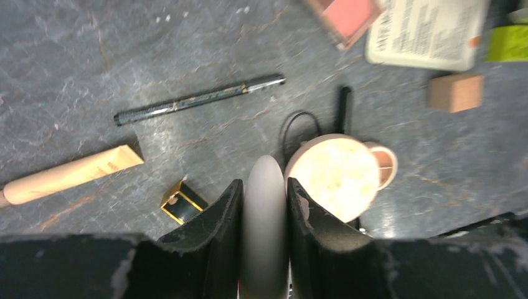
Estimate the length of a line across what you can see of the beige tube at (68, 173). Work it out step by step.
Real size ≈ 1.8 cm
Endpoints: (65, 164), (72, 186)
Size in pixels = sqrt((72 - 65)^2 + (186 - 164)^2) = 23 px
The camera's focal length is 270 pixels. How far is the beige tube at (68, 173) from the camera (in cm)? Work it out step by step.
Distance from the camera = focal length * real size / size in pixels = 270 * 1.8 / 23 = 21.1 cm
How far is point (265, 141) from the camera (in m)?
0.25
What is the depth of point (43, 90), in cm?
20.0
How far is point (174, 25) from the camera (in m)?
0.21
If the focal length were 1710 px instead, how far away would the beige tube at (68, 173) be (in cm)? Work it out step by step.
Distance from the camera = focal length * real size / size in pixels = 1710 * 1.8 / 23 = 133.8 cm
